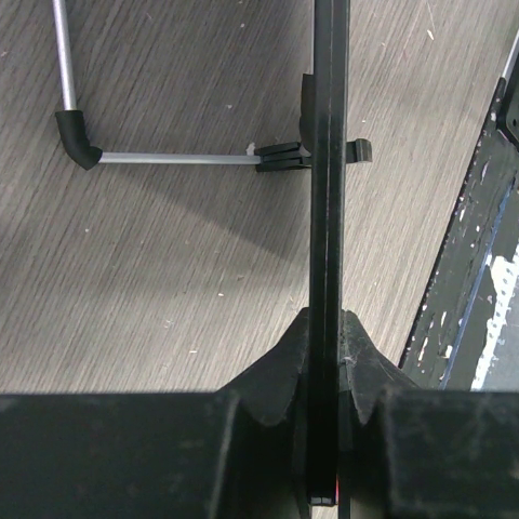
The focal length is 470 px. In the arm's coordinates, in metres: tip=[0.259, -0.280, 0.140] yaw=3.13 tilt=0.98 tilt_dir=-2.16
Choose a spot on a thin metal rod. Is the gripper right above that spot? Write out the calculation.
Thin metal rod: pixel (69, 96)
Going straight down, the gripper lands at: (175, 277)
Gap right in the picture ≈ -0.048 m
Gap up in the picture ≈ 0.084 m
Picture right, in the arm's axes = (cos(yaw), sin(yaw)) = (cos(3.13), sin(3.13)) = (-1.000, 0.012)
Picture up, in the arm's axes = (-sin(yaw), cos(yaw)) = (-0.012, -1.000)
Move = gap right × picture right + gap up × picture up = -0.048 × (-1.000, 0.012) + 0.084 × (-0.012, -1.000) = (0.047, -0.085) m
New position = tip + move = (0.259, -0.280) + (0.047, -0.085) = (0.306, -0.365) m
Length of the move = √(0.047² + (-0.085)²) = 0.097 m
Lined up (within 0.02 m)? 0.097 ≥ 0.02, so no
